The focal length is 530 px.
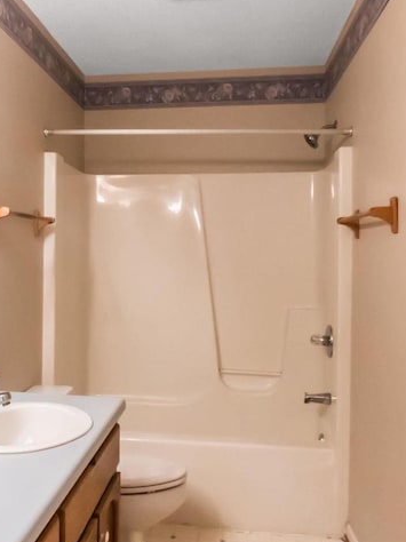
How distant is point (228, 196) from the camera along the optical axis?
117 inches

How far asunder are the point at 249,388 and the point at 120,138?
1.60 metres

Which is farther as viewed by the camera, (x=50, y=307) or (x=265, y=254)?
(x=265, y=254)

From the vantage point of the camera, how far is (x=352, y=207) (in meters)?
2.41

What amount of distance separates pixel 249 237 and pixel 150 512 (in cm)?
158

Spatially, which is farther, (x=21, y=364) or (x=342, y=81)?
(x=342, y=81)

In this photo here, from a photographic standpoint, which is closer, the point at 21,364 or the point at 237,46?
the point at 21,364

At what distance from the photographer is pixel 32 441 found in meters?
1.48

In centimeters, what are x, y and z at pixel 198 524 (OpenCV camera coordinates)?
(-2, 117, 236)

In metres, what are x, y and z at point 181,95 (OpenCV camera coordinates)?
(-0.13, -0.96, 3.08)

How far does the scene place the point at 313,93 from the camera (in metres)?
3.06

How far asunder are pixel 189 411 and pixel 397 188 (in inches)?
61.1

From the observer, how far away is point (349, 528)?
89.9 inches

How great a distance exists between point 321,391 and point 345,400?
31cm

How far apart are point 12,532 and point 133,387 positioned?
2.08 m

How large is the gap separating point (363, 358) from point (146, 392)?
120 centimetres

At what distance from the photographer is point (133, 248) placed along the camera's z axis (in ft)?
9.56

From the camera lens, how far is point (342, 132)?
245 cm

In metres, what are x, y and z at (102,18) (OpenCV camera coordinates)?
(-0.43, -1.05, 2.35)

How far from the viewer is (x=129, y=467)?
2.02m

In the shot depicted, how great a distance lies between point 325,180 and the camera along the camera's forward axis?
281 cm
